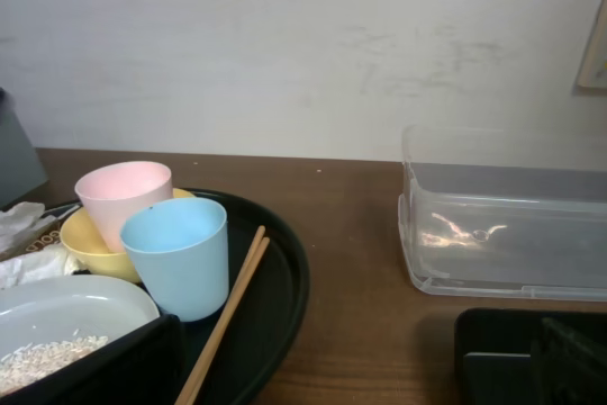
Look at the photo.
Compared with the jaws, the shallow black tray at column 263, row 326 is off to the left.
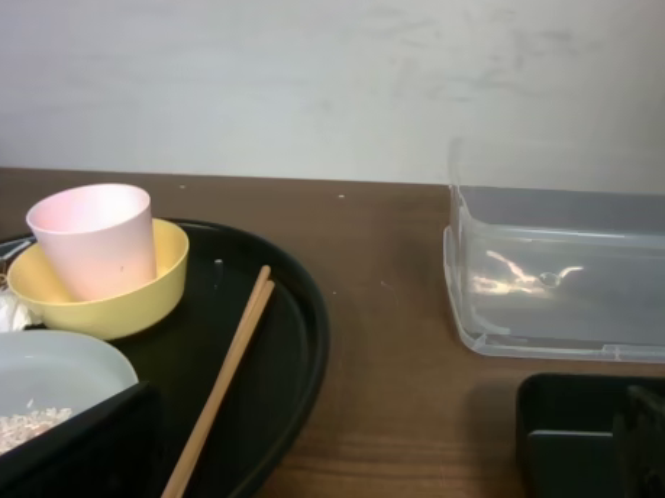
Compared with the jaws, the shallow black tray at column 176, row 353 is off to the left.
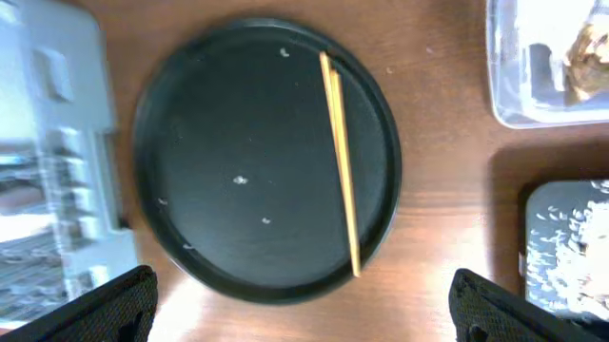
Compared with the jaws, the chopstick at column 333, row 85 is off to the right.
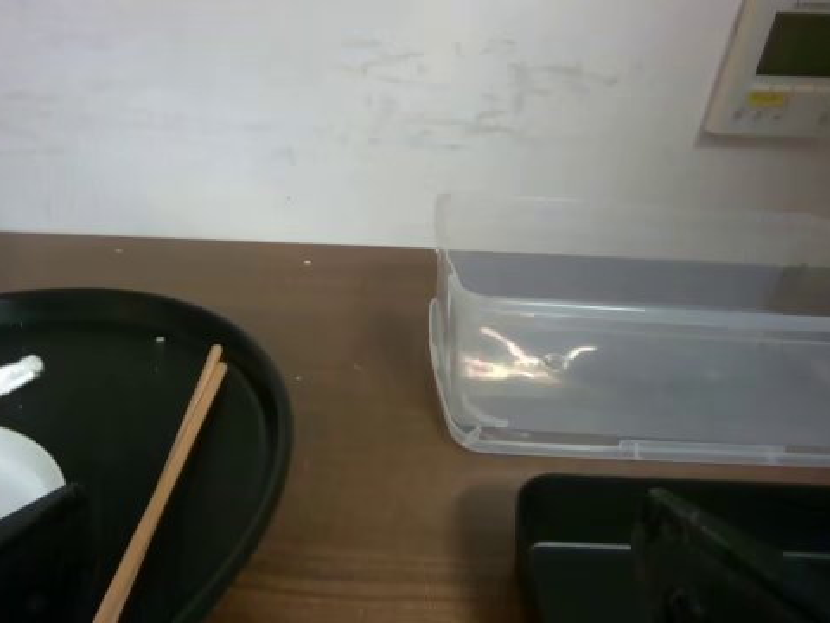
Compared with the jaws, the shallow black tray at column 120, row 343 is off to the left.
